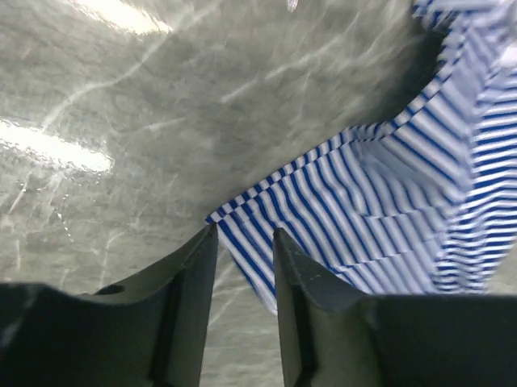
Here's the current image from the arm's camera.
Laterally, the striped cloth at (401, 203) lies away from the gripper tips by 0.107 m right.
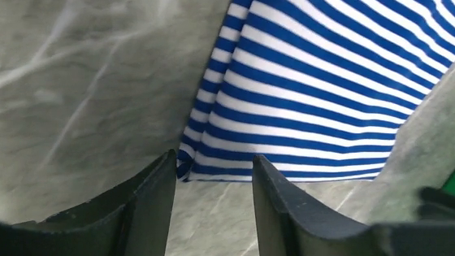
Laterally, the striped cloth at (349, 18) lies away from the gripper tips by 0.067 m right.
